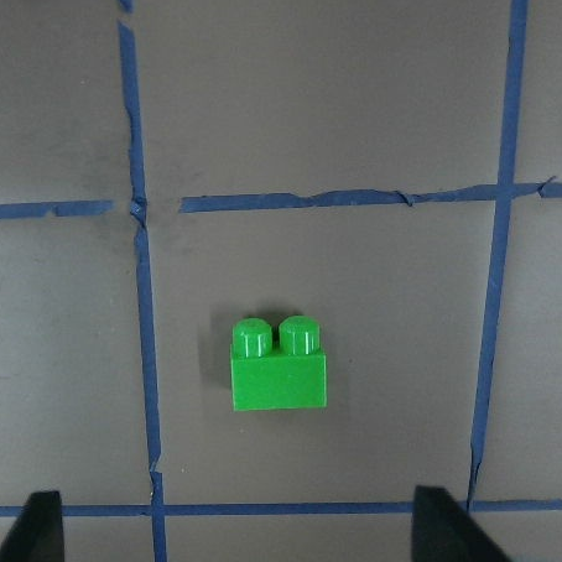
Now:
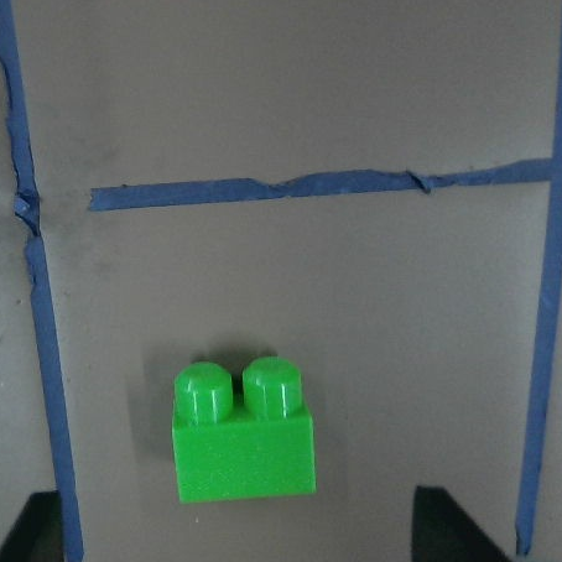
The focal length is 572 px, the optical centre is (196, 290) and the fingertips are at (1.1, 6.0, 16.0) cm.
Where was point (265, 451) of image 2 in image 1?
[293, 376]
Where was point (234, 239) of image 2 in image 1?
[277, 234]
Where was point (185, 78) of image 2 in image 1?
[248, 125]
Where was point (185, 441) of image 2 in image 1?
[238, 368]
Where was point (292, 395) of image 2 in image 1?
[313, 339]
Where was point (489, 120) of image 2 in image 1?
[454, 158]
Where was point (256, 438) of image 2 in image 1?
[287, 367]
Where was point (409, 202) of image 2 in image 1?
[397, 212]
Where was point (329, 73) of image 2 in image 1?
[345, 123]
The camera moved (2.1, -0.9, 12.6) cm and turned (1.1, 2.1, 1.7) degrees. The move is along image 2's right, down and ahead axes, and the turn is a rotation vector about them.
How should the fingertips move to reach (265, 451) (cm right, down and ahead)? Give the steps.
Match in image 1: (293, 376)
Lens distortion: small
Corrected for the turn = (293, 376) rotated by (-1.1, -2.1, -1.7) degrees = (274, 384)
Shift in y = 384 - 451 = -67 px
Pixels from centre = 384 - 290 = 94 px
Depth = (focal length * move down - pixels from centre * move ahead) / shift = (572 * (-0.9) - 94 * 12.6) / (-67) = (-514.8 - 1184.4) / (-67) = -1699.2 / (-67) = 25.4 cm
Right of the camera = (x - centre x) * depth / focal length = (265 - 196) * 25.4 / 572 = 3.1 cm
Down from the camera = (y - centre y) * depth / focal length = (451 - 290) * 25.4 / 572 = 7.1 cm
Offset = (right, down, depth) - fingertips = (3.1, 7.1, 25.4) - (1.1, 6.0, 16.0) = (2.0, 1.1, 9.4) cm
Between the fingers? no
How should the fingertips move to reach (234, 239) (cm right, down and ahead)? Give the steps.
Match in image 1: (277, 234)
Lens distortion: small, but the shift is too small to rely on once the turn is undone
Depth by eye: about 26.2 cm
Right of the camera = (x - centre x) * depth / focal length = (234 - 196) * 26.2 / 572 = 1.7 cm
Down from the camera = (y - centre y) * depth / focal length = (239 - 290) * 26.2 / 572 = -2.3 cm
Offset = (right, down, depth) - fingertips = (1.7, -2.3, 26.2) - (1.1, 6.0, 16.0) = (0.6, -8.3, 10.2) cm
Between the fingers? no
